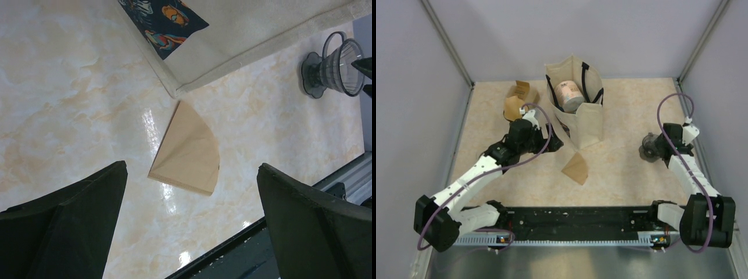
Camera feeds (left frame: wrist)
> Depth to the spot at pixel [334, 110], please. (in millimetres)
Maybe 537mm.
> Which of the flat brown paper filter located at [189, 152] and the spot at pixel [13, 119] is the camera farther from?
The flat brown paper filter located at [189, 152] is deeper.
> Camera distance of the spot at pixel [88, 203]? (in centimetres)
I'd say 9.6cm.
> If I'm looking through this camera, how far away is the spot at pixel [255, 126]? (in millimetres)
Around 407mm.
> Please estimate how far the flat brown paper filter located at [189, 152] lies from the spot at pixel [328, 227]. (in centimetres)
About 26.8cm, straight-line.
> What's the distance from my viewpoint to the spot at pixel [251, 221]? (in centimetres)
Estimated at 41.0cm.
